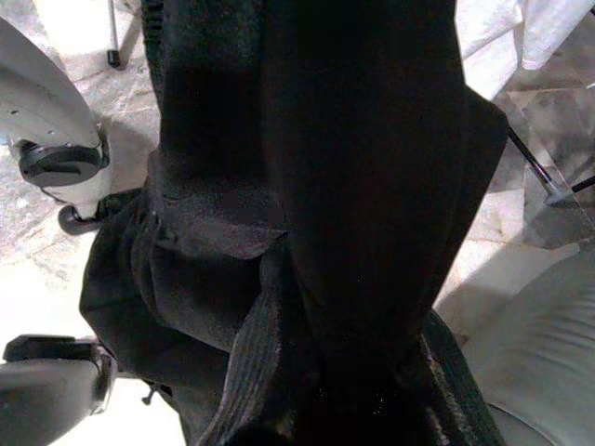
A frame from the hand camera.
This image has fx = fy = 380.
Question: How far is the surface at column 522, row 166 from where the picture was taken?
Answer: 0.991 metres

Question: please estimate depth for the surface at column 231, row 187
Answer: 0.078 metres

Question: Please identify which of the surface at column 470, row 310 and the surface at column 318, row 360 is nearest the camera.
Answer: The surface at column 318, row 360

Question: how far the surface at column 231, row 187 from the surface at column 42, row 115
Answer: 0.344 metres

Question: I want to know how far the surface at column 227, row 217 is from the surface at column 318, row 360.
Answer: 0.038 metres

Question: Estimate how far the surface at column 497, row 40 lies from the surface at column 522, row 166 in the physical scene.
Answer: 0.453 metres

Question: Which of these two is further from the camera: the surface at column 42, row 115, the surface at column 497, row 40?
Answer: The surface at column 497, row 40

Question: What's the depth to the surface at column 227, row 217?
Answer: 0.083 metres

